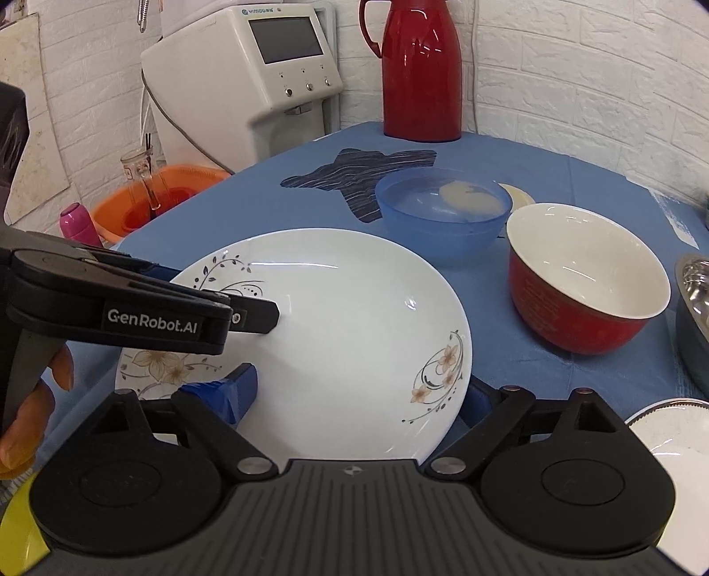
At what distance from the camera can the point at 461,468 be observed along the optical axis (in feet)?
0.182

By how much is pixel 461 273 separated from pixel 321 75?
538mm

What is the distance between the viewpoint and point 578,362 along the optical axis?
0.159m

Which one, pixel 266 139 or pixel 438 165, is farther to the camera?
pixel 266 139

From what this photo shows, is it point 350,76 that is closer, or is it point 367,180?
point 367,180

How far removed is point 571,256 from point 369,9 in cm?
59.7

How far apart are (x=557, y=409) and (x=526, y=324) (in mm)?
119

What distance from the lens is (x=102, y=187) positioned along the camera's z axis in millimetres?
688

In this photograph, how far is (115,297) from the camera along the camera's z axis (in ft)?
0.257

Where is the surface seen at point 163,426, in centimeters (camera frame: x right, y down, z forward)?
(-5.3, 3.8, 7.5)

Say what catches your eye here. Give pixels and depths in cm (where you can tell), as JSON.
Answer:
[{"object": "red thermos", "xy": [421, 71], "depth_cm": 43.0}, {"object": "steel bowl", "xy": [696, 310]}, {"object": "white dispenser", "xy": [248, 80], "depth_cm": 45.5}, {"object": "orange basket", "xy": [111, 212], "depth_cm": 60.0}, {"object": "clear blue bowl", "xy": [443, 213]}]

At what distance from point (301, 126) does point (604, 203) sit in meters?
0.586

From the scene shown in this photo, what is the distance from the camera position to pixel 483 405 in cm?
9.7

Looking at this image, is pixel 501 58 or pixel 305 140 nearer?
pixel 501 58

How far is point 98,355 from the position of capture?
7.17 inches

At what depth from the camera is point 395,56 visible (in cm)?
43.2

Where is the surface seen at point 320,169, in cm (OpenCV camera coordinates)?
(-4.4, -15.1, 39.9)

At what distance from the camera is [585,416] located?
0.240 feet
